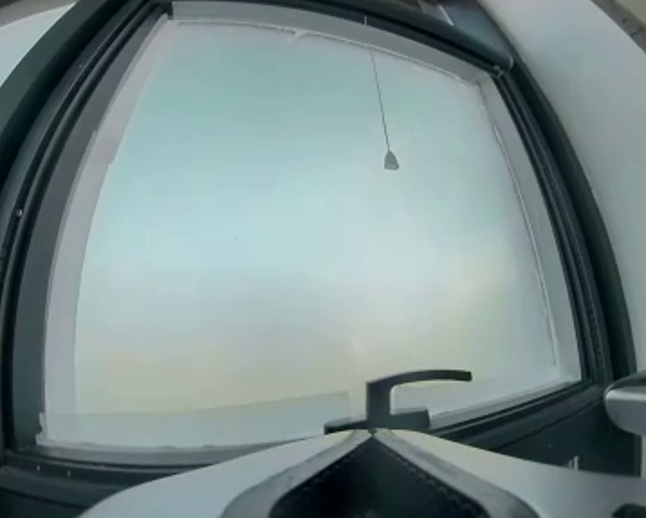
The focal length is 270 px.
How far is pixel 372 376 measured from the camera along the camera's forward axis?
0.975 feet

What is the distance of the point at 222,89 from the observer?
1.376ft

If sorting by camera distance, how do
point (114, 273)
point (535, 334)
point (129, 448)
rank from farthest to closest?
point (535, 334) > point (114, 273) > point (129, 448)

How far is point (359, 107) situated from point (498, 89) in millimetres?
394

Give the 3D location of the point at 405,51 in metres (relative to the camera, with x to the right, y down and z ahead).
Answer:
(0.172, -0.497, 0.561)

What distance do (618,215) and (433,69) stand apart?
1.743 ft

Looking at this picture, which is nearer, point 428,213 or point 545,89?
point 428,213

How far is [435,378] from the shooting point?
268 mm

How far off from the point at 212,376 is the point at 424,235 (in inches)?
13.26

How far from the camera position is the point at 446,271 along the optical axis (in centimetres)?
37.5

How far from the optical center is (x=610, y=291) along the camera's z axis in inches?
12.02

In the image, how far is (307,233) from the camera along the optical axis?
35.1 centimetres

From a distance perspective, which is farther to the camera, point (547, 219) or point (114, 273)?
point (547, 219)

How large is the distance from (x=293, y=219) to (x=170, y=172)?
176 millimetres

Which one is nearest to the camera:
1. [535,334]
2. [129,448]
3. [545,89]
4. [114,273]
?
[129,448]

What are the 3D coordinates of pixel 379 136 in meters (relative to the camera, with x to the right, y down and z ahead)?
(0.091, -0.211, 0.448)

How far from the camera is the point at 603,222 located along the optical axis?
35.6cm

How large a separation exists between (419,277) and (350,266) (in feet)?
0.329

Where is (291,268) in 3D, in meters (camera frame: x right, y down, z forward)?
(-0.038, 0.010, 0.330)

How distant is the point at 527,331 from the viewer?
0.368 meters

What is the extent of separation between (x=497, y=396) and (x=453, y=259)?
0.716 feet

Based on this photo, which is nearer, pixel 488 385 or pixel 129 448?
pixel 129 448

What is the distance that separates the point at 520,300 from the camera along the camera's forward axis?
0.388 meters
